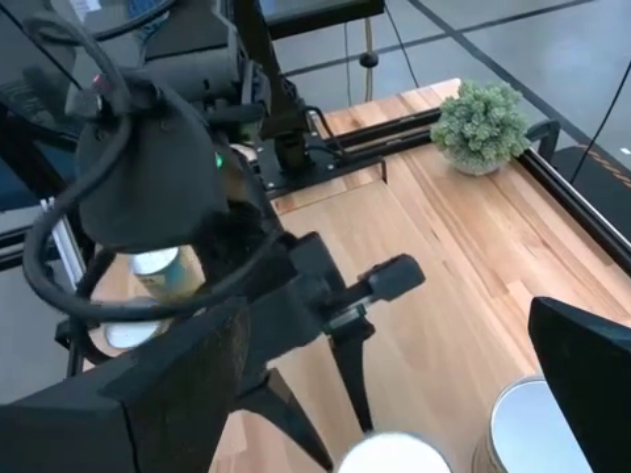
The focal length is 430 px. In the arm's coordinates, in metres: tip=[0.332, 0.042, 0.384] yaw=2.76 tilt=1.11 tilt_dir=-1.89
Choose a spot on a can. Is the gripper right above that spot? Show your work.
Can: pixel (526, 444)
Going straight down, the gripper lands: below the image
Error right in the image ≈ 0.060 m
Error up in the image ≈ 0.011 m
Image right, in the arm's axes = (cos(yaw), sin(yaw)) = (cos(2.76), sin(2.76)) = (-0.928, 0.372)
Image up, in the arm's axes = (-sin(yaw), cos(yaw)) = (-0.372, -0.928)
Move = error right × image right + error up × image up = 0.060 × (-0.928, 0.372) + 0.011 × (-0.372, -0.928) = (-0.060, 0.012) m
Goal = tip + move = (0.332, 0.042) + (-0.060, 0.012) = (0.272, 0.054) m
Distance to move = √((-0.060)² + 0.012²) = 0.061 m
Lined up (within 0.02 m)? 0.061 ≥ 0.02, so no
